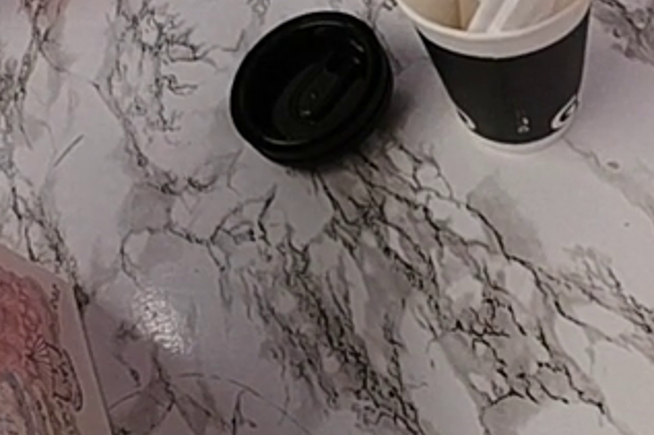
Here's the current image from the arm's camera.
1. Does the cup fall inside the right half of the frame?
yes
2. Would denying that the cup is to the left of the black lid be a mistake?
no
